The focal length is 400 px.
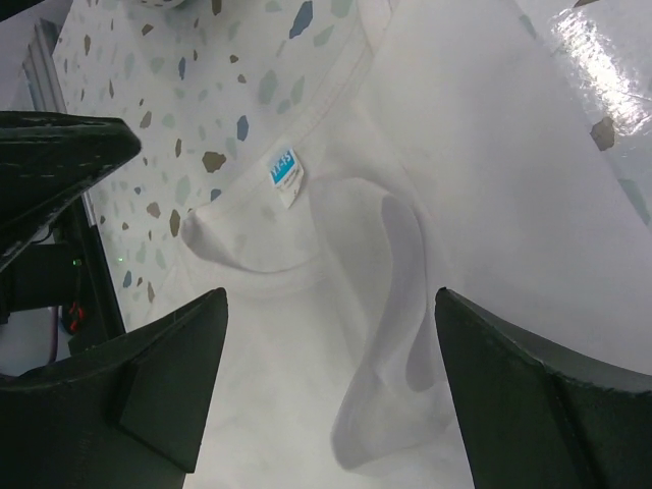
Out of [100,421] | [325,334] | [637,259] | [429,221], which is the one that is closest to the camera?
[100,421]

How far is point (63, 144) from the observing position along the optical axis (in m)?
0.110

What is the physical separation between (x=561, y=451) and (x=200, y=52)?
0.304 m

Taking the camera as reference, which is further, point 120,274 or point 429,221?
point 120,274

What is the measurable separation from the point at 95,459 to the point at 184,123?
0.271 meters

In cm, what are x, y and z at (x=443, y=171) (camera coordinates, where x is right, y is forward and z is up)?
(4.8, 17.5, 3.5)

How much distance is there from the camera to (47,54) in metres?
0.454

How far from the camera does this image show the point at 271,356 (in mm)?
251

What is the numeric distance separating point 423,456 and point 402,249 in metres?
0.099

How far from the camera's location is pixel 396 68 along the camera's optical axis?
0.609 feet

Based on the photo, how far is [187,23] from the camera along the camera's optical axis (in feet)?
0.938

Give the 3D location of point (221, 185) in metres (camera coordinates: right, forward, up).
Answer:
(-0.077, 0.273, 0.044)

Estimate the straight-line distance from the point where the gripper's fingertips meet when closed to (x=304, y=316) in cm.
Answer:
8.6

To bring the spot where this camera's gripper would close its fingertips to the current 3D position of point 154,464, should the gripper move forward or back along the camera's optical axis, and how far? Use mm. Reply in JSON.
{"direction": "back", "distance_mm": 60}

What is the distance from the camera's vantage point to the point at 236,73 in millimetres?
256

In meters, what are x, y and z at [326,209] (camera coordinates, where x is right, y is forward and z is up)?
(-0.004, 0.204, 0.021)

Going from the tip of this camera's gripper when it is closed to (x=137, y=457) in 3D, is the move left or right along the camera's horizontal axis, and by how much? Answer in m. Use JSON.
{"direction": "left", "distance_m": 0.039}

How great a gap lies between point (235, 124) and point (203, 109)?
40 millimetres

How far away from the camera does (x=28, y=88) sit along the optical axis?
489 millimetres

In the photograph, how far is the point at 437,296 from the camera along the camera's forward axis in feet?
0.518

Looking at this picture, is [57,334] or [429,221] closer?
[429,221]

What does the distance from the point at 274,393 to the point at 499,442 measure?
181mm

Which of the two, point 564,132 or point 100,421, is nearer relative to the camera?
point 100,421

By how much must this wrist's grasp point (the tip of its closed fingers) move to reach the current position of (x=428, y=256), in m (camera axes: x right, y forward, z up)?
(0.044, 0.032, 0.015)

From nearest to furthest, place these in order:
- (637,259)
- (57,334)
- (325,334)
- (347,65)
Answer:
(637,259) < (347,65) < (325,334) < (57,334)

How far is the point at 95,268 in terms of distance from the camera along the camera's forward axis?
1.283ft
